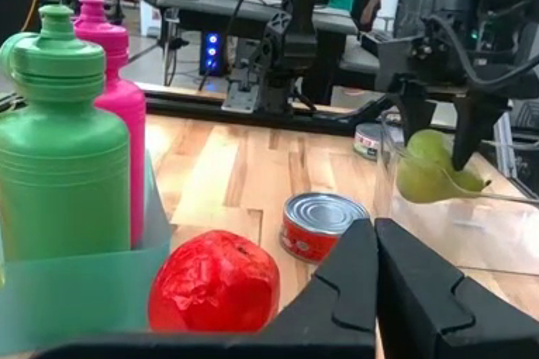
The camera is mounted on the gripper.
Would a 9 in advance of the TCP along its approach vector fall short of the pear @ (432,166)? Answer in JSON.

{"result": true}

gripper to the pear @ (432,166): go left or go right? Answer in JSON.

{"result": "right"}

